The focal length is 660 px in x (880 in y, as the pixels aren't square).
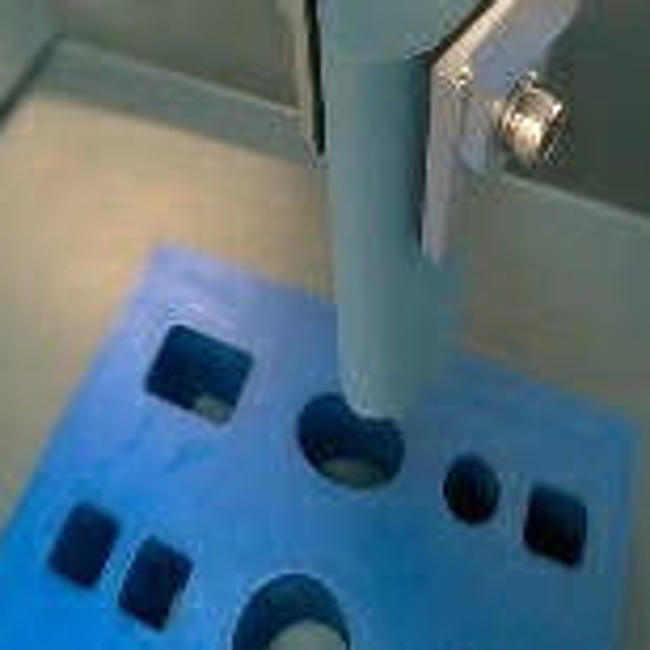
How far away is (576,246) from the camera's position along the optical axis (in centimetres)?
36.2

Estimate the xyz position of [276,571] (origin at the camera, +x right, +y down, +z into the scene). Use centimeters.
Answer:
(-1.8, 7.0, 25.1)

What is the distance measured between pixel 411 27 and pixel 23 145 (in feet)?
1.274

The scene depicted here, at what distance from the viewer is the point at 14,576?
0.850 ft

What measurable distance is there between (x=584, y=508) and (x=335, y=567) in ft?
0.320

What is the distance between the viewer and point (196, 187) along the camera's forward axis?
40.5 cm

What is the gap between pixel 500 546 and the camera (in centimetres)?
24.6

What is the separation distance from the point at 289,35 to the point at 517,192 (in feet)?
0.508

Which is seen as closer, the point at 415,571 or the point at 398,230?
the point at 398,230

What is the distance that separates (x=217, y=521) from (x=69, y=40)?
0.333 m

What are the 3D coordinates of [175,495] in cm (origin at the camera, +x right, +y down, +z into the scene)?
(-5.9, 5.1, 26.8)

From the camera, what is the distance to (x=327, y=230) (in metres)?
0.383

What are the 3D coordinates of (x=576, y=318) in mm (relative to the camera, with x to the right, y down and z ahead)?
(134, -3, 343)

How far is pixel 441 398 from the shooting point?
0.274 meters

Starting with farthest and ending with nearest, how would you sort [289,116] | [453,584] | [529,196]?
[289,116] → [529,196] → [453,584]

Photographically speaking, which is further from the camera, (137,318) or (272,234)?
(272,234)

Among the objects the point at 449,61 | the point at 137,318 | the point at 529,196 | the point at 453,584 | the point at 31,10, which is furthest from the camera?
the point at 31,10

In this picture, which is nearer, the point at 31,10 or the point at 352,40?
the point at 352,40

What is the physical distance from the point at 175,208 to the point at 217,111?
0.214 ft

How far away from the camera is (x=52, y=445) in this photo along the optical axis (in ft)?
0.925

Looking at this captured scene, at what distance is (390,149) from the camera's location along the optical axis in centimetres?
12.2

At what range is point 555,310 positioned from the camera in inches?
13.64

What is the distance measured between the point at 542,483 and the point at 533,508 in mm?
14
